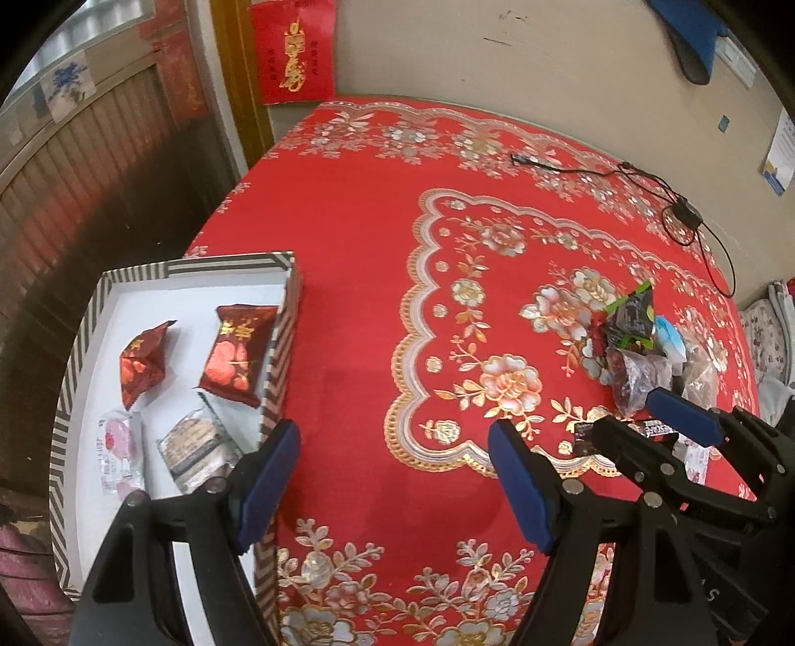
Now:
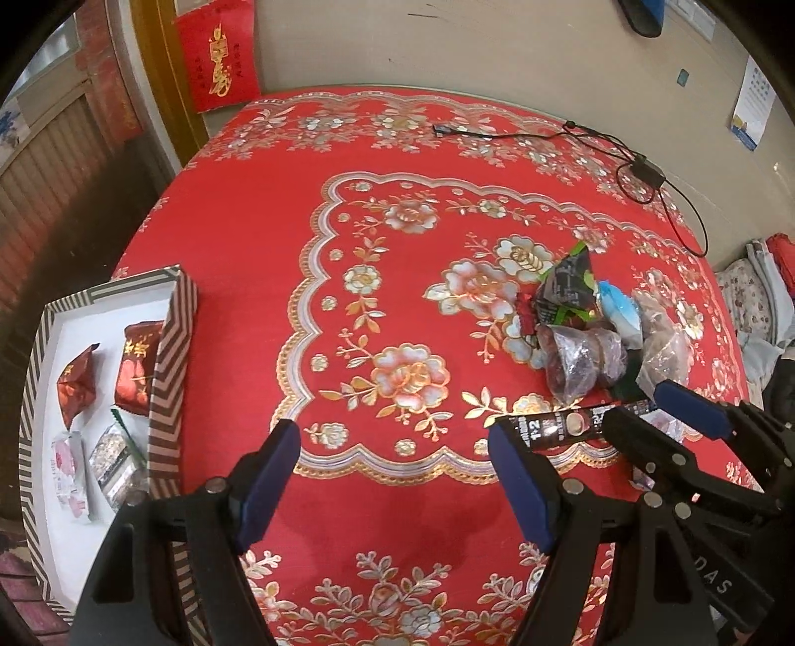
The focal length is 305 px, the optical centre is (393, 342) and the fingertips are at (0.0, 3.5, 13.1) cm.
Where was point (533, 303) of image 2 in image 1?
[603, 329]
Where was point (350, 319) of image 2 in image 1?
[460, 327]
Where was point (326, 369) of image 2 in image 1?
[440, 371]
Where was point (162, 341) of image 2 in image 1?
[278, 327]
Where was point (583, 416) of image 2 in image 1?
[638, 427]
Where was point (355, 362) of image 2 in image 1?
[466, 367]
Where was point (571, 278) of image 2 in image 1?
[638, 311]
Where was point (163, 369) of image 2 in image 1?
[277, 356]
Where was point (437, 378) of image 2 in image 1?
[532, 387]
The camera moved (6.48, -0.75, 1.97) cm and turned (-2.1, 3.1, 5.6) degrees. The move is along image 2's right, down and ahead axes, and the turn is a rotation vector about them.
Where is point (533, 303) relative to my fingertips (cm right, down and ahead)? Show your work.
Same point in image 1: (603, 329)
Lens distortion: too large to triangulate
Estimated depth ≈ 20.7 cm
Right of the camera ≈ 10.4 cm
Down from the camera ≈ -2.9 cm
From the fingertips = (right, down, depth) - fingertips = (10.4, -2.9, 20.7) - (0.0, 3.5, 13.1) = (10.4, -6.4, 7.6) cm
Would closing now pinch that exact spot? no
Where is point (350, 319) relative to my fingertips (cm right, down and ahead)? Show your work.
Same point in image 1: (460, 327)
Lens distortion: small
Corrected for the turn = (460, 327) rotated by (2.1, -3.1, -5.6) degrees = (441, 310)
Parallax in x = 441 - 350 = 91 px
Pixels from centre = 441 - 393 = 48 px
Depth = (focal length * move right - pixels from centre * move ahead) / parallax = (305 * 6.48 - 48 * 1.97) / 91 = (1976.4 - 94.56) / 91 = 1881.84 / 91 = 20.7 cm
Right of the camera = (x - centre x) * depth / focal length = (350 - 393) * 20.7 / 305 = -2.9 cm
Down from the camera = (y - centre y) * depth / focal length = (319 - 342) * 20.7 / 305 = -1.6 cm
From the fingertips = (right, down, depth) - fingertips = (-2.9, -1.6, 20.7) - (0.0, 3.5, 13.1) = (-2.9, -5.1, 7.6) cm
Would closing now pinch that exact spot? no
